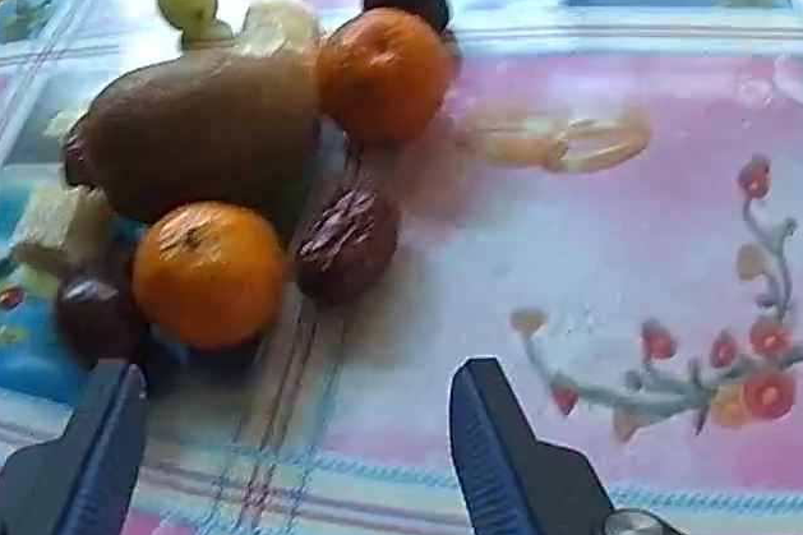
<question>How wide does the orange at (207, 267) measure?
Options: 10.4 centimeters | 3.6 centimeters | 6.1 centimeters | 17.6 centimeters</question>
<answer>3.6 centimeters</answer>
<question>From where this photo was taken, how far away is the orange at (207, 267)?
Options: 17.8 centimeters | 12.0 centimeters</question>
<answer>17.8 centimeters</answer>
